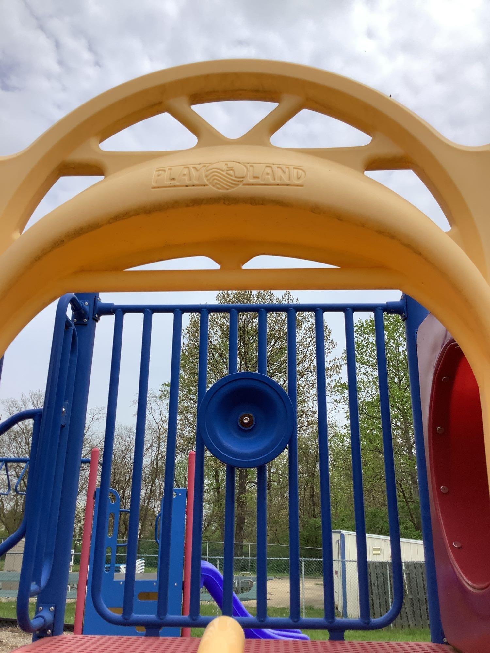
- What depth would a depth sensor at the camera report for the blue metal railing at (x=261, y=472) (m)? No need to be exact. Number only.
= 2.1
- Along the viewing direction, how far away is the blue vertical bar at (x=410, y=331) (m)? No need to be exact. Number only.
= 2.3
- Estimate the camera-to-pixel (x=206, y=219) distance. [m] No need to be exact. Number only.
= 1.7
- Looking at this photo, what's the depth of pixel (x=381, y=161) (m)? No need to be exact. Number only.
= 1.7
